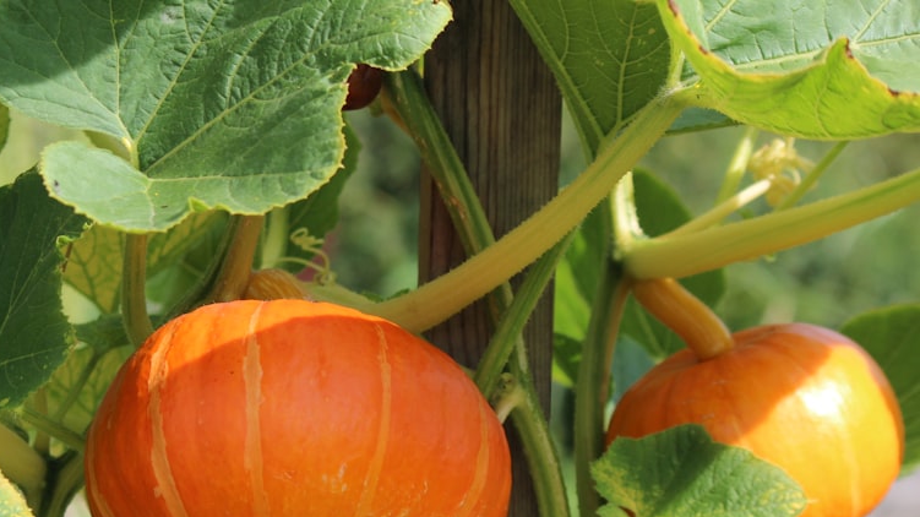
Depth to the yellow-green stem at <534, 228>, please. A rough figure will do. 78cm or so.
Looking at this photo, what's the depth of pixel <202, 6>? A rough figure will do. It's 73cm away.
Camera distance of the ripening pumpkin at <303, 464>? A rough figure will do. It's about 74cm away.
